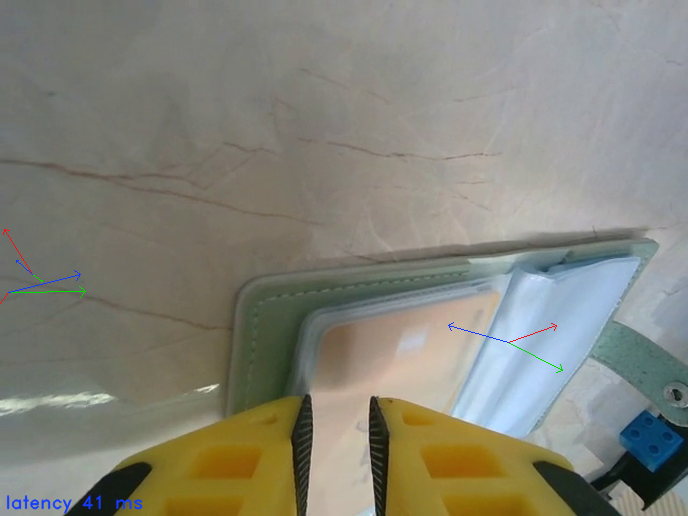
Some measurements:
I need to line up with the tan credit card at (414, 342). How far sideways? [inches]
0.7 inches to the right, more or less.

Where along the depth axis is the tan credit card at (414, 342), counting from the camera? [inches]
Somewhere near 4.2 inches.

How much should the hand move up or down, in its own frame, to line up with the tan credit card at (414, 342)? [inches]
Looks like 0.3 inches up.

